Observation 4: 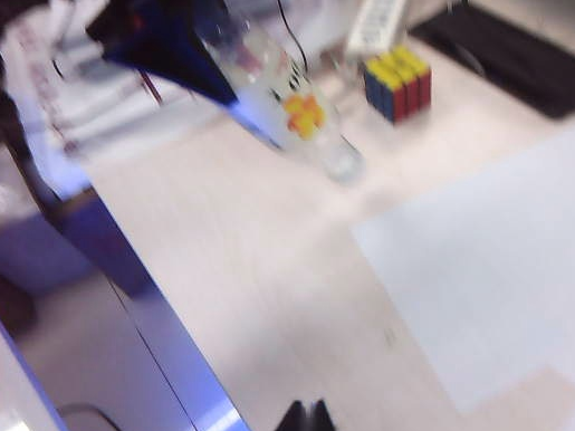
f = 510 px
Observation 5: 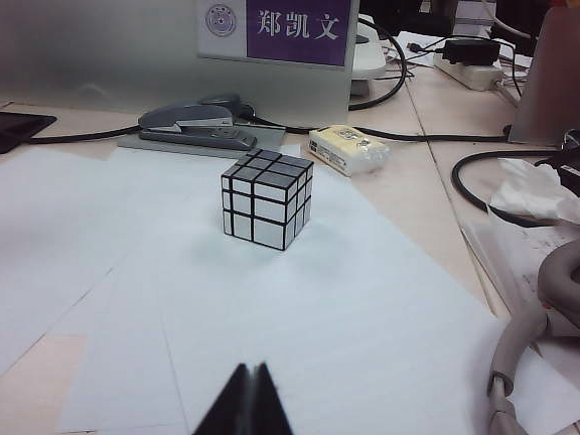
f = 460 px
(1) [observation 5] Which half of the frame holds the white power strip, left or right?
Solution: Right
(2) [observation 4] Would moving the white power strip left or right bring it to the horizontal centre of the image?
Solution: Left
